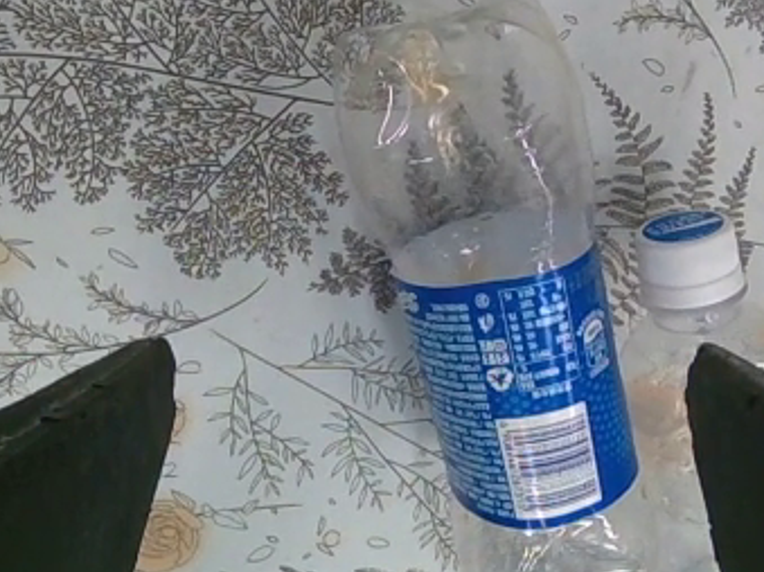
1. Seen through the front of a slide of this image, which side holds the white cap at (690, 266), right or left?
right
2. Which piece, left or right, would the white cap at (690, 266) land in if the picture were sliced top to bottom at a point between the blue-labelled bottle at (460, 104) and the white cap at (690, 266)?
right
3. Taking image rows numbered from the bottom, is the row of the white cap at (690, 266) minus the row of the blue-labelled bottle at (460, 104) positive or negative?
negative
